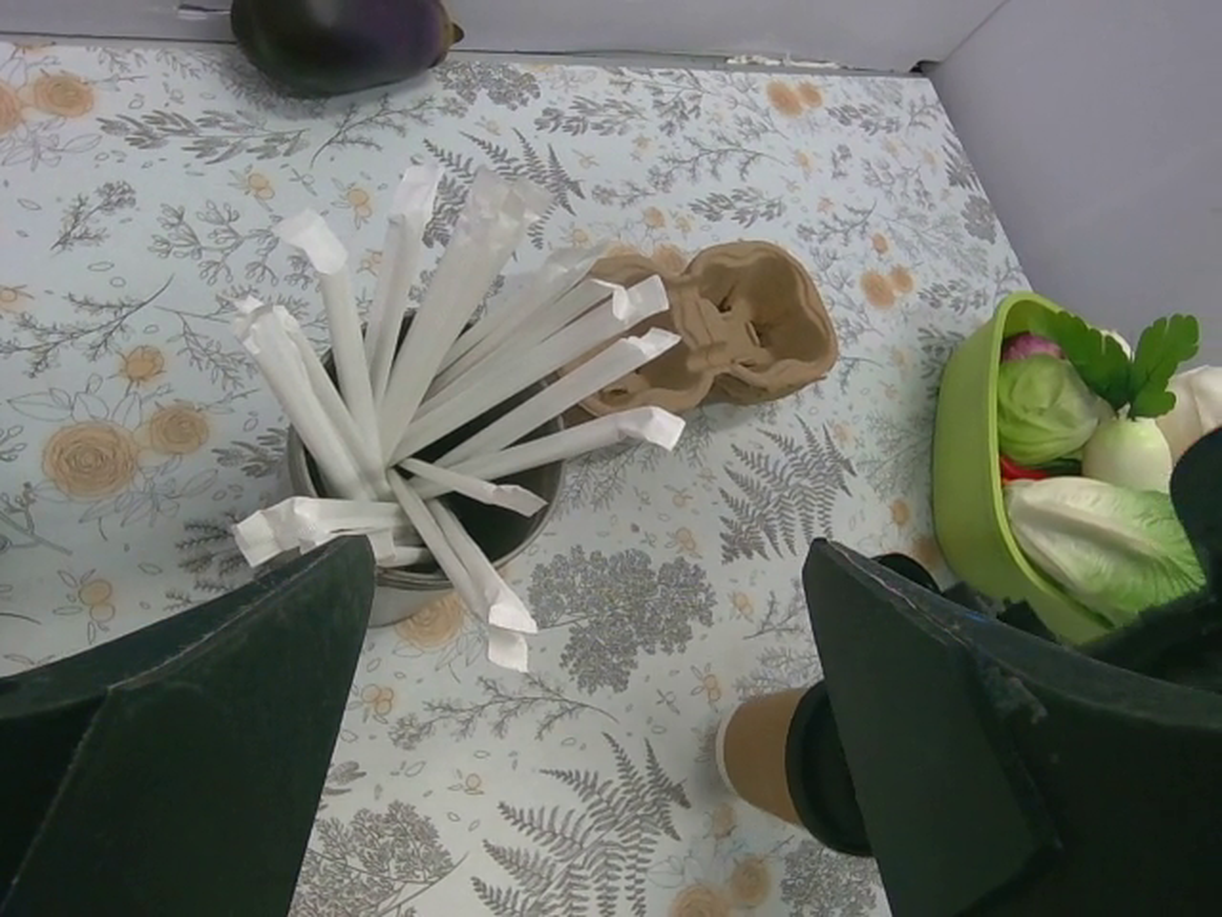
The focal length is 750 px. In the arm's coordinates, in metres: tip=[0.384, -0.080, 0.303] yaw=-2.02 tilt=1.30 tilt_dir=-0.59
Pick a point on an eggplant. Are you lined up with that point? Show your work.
Eggplant: at (312, 46)
Spot straight below the gripper: (350, 688)
Gap right in the image ≈ -0.077 m
Gap up in the image ≈ 0.346 m
Image right, in the arm's axes = (cos(yaw), sin(yaw)) = (cos(-2.02), sin(-2.02)) = (-0.434, -0.901)
Image up, in the arm's axes = (-sin(yaw), cos(yaw)) = (0.901, -0.434)
Move = gap right × image right + gap up × image up = -0.077 × (-0.434, -0.901) + 0.346 × (0.901, -0.434) = (0.345, -0.081) m
New position = tip + move = (0.384, -0.080) + (0.345, -0.081) = (0.729, -0.161) m
Distance to move = √(0.345² + (-0.081)²) = 0.354 m
Lined up (within 0.02 m)? 0.354 ≥ 0.02, so no
